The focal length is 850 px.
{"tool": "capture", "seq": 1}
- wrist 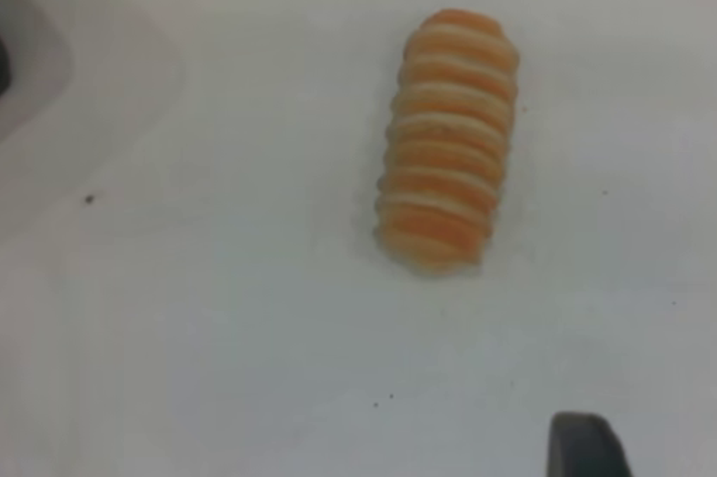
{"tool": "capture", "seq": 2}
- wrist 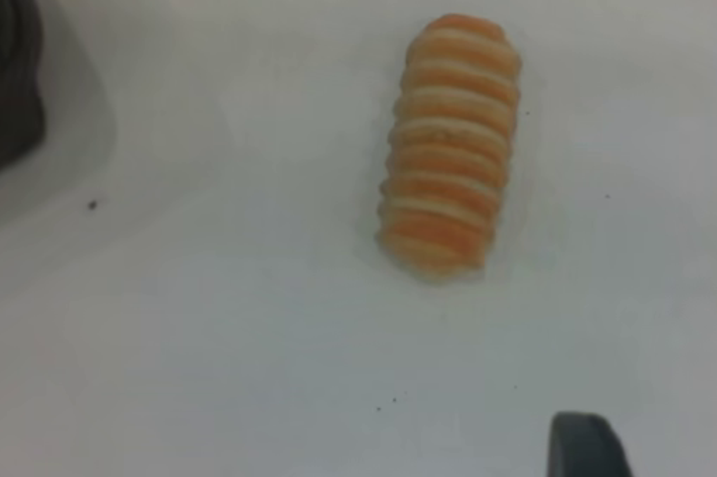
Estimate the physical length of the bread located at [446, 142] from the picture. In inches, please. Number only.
5.6
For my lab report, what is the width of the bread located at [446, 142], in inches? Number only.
2.5
